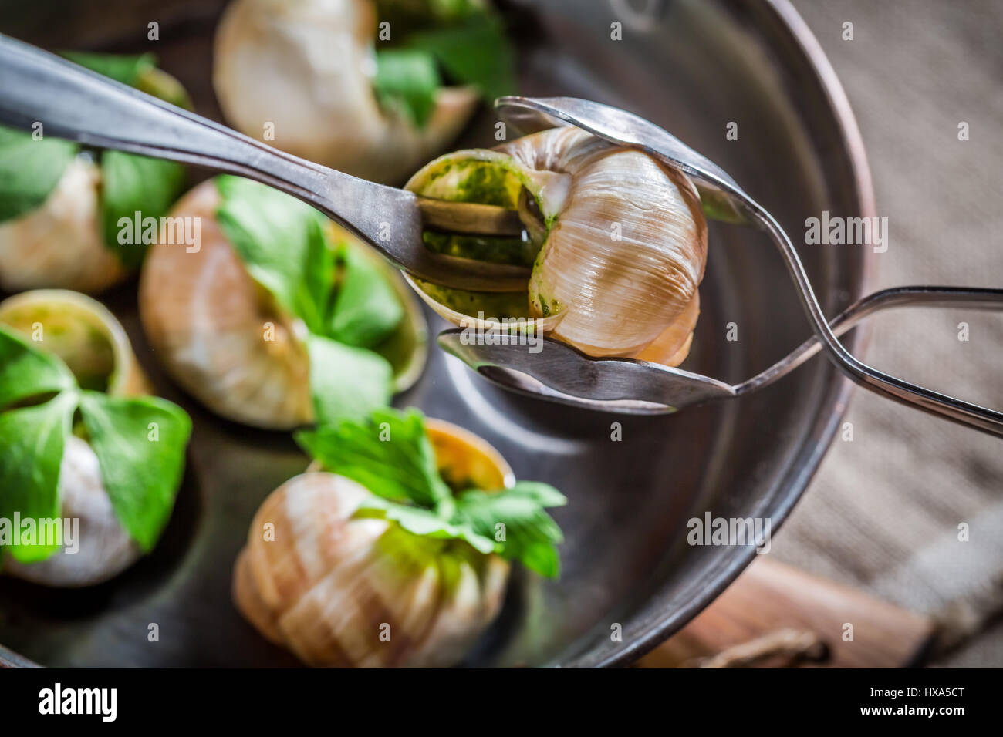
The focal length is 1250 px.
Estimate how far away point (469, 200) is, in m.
0.16
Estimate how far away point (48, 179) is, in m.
0.21
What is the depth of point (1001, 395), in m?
0.28
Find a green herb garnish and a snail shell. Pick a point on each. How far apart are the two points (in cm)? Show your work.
Green herb garnish: pixel (430, 497), depth ≈ 20.2 cm
Snail shell: pixel (599, 242), depth ≈ 15.1 cm
Gap across the image ≈ 4.3 cm
Depth gap = 20.2 − 15.1 = 5.1 cm
Distance = √(gap across the image² + depth gap²) = √(4.3² + 5.1²) = 6.7 cm
